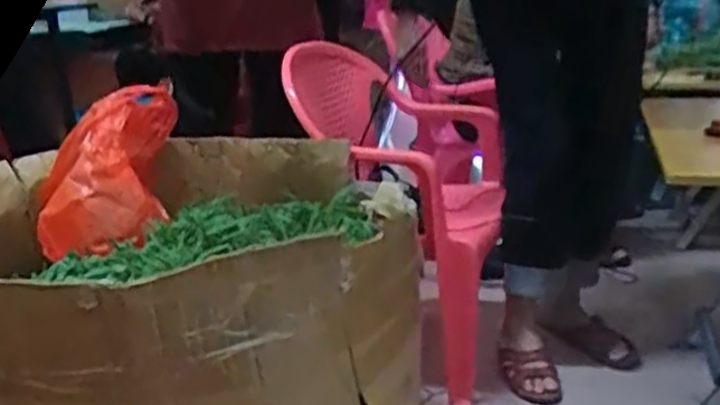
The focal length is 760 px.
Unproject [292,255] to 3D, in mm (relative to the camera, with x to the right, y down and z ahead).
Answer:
(-79, 62, 885)

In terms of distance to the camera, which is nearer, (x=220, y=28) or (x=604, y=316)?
(x=220, y=28)

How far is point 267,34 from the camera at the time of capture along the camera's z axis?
1.557 metres

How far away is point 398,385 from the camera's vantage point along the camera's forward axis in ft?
3.438

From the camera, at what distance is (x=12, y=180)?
54.85 inches

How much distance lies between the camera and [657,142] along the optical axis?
1.299 m

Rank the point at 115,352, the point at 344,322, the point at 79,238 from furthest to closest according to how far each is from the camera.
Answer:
the point at 79,238 > the point at 344,322 > the point at 115,352

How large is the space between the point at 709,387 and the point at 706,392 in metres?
0.011

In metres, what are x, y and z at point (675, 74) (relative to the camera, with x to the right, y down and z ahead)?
(0.776, -0.314, 1.869)

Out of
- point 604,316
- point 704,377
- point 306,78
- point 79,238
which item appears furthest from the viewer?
point 604,316

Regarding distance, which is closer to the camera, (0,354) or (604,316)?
(0,354)

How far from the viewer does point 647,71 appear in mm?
1845

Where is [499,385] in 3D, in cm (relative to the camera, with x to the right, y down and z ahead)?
(27.9, 36.6, 152.4)

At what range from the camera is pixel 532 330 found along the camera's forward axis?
5.468 ft

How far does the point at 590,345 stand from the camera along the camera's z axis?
1.648 metres

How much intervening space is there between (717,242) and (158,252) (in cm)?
160.9

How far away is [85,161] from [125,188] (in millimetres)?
80

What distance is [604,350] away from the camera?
163.2 cm

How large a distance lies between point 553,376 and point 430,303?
0.289m

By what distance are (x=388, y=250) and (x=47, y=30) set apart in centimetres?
195.4

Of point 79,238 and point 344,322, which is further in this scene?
point 79,238

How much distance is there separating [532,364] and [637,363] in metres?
0.258

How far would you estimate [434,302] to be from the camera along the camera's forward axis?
4.869 feet
